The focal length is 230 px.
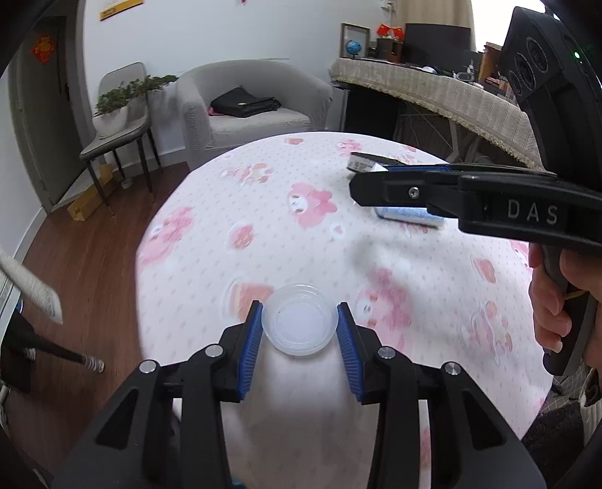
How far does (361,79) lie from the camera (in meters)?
1.094

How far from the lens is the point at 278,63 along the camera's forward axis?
1.040 m

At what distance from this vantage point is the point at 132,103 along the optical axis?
879 mm

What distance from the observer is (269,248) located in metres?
0.179

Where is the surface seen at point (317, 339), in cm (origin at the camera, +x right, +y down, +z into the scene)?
(1.0, 5.0, 12.2)

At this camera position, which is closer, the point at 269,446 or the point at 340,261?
the point at 269,446

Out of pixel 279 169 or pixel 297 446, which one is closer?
pixel 297 446

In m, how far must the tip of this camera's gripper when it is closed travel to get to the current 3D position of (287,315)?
0.007

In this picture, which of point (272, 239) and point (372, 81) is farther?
point (372, 81)

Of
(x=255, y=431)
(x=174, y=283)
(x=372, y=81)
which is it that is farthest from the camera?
(x=372, y=81)

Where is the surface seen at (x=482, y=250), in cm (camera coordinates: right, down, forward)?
(19.4, 0.1, 18.7)

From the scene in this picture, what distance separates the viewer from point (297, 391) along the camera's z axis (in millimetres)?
108

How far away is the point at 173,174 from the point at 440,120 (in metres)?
1.764

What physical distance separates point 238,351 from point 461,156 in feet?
4.509

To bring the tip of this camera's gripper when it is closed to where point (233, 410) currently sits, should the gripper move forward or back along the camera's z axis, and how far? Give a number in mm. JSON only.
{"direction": "back", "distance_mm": 34}

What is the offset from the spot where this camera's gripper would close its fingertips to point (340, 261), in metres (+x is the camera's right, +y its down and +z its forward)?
(0.031, -0.025, 0.041)

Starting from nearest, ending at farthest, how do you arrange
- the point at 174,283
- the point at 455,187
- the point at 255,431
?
the point at 455,187 → the point at 255,431 → the point at 174,283

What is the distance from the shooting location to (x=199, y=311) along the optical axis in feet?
0.452

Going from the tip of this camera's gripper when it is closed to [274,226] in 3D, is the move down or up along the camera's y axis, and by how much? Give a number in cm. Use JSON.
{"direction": "up", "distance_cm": 5.4}

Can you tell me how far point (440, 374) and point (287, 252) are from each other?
13.5 centimetres

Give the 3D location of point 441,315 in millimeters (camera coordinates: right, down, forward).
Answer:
(103, 48, 140)

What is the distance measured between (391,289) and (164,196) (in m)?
1.313

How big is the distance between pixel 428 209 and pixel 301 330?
0.299 feet

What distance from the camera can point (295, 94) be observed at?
1013mm

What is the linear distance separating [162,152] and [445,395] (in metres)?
1.766

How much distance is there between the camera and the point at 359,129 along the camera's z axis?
1.414 m

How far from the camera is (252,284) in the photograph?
0.509 ft
